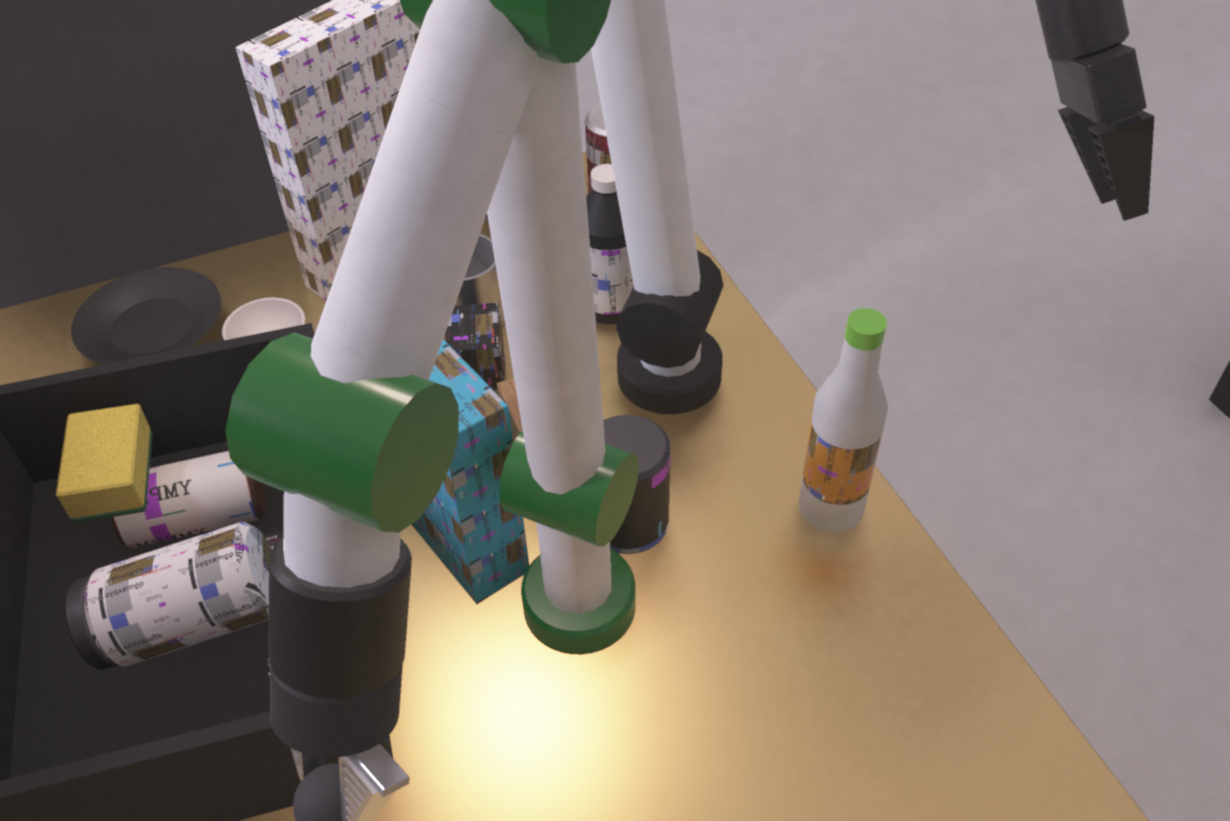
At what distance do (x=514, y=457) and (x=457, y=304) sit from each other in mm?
372

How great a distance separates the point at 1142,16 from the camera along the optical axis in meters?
3.226

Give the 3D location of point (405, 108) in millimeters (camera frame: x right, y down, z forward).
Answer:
(-95, -137, 516)

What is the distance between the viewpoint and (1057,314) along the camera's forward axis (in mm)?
2406

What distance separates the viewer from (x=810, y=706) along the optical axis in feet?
2.978

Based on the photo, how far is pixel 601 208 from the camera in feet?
3.668

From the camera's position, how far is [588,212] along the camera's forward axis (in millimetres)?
1126

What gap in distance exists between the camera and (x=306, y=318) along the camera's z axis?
48.35 inches

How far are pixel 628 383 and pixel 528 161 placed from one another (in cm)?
53.7

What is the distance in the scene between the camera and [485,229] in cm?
132.5

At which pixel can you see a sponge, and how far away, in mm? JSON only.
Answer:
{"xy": [105, 463], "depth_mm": 952}

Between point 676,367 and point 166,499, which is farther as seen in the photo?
point 676,367

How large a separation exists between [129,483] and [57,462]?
0.582 feet

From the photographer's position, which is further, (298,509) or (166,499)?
(166,499)

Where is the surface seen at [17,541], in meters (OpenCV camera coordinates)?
(-0.527, 0.116, 1.003)

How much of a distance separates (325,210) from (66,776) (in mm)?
606

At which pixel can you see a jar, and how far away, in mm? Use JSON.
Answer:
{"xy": [170, 597], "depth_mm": 824}

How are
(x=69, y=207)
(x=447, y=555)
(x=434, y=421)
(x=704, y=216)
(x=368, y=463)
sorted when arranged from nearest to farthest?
(x=368, y=463) < (x=434, y=421) < (x=447, y=555) < (x=69, y=207) < (x=704, y=216)

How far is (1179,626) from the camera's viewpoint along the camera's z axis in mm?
1893
